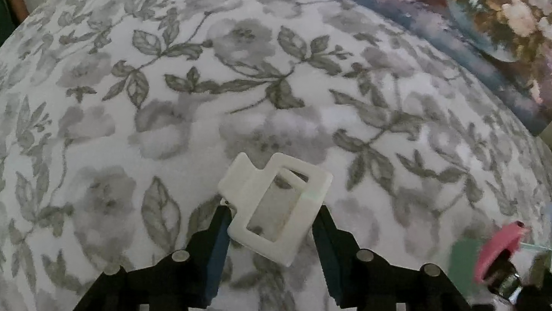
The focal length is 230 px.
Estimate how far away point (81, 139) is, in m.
0.142
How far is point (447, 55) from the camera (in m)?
0.257
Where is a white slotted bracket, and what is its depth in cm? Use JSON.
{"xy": [244, 185], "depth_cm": 11.6}
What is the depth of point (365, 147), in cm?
17.1
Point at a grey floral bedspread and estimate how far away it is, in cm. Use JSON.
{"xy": [108, 119], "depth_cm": 15.3}
